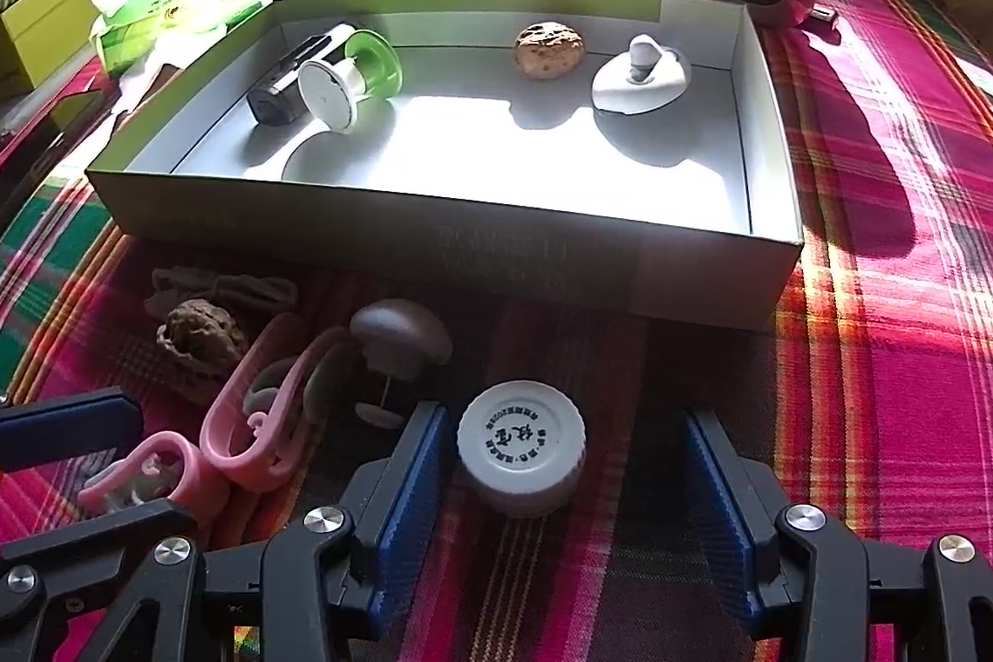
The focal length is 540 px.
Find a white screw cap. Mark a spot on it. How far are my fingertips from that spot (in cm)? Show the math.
Where the fingertips would meet: at (561, 429), depth ≈ 12.9 cm
White screw cap: at (524, 459), depth ≈ 10.5 cm
Forward = object depth - fingertip depth = 10.5 - 12.9 = -2.4 cm
Right of the fingertips ≈ -0.8 cm
Down from the fingertips ≈ 0.0 cm
Total distance = √(forward² + right² + down²) = √((-2.4)² + (-0.8)² + 0.0²) = 2.5 cm
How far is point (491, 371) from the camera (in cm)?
13.6
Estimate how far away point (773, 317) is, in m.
0.14
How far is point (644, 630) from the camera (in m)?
0.10
